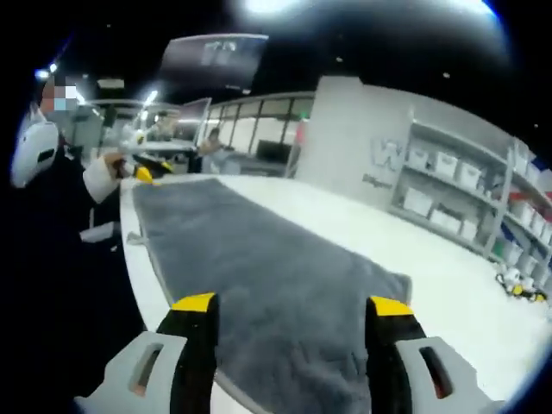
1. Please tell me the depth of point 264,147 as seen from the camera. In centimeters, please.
About 399.6 cm
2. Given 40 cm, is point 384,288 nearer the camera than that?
Yes
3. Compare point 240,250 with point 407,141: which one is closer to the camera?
Point 240,250
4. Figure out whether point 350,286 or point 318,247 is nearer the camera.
Point 350,286
